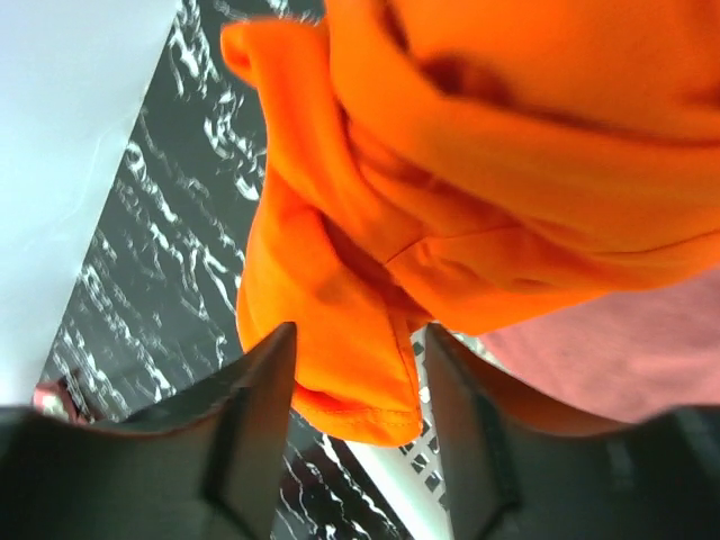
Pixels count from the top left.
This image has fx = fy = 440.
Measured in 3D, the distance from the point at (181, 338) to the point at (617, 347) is forty-one centimetres.
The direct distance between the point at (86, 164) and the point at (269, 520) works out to forty-two centimetres.
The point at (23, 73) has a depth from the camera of thirty centimetres.
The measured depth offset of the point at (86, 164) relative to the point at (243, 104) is nine centimetres.
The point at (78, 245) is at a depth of fifty-one centimetres.
